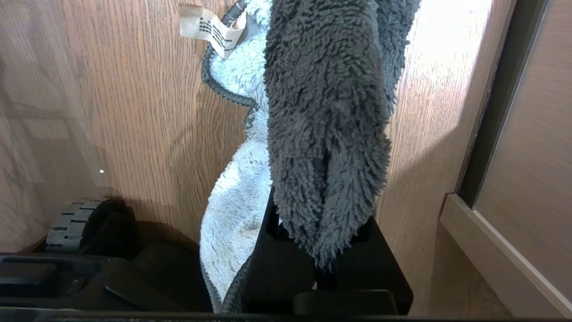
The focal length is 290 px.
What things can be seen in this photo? Fluffy grey and pale blue cloth, a white tag, a ridged black wheel-like part, black gripper parts and a wooden surface.
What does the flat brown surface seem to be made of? Wood or wood-look laminate
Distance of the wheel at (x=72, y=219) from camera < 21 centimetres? no
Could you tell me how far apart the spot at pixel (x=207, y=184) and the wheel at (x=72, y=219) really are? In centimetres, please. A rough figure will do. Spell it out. nineteen centimetres
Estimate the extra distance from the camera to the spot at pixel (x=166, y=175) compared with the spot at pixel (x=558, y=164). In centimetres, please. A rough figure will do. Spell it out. twenty centimetres
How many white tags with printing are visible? One
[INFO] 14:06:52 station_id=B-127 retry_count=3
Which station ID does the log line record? B-127
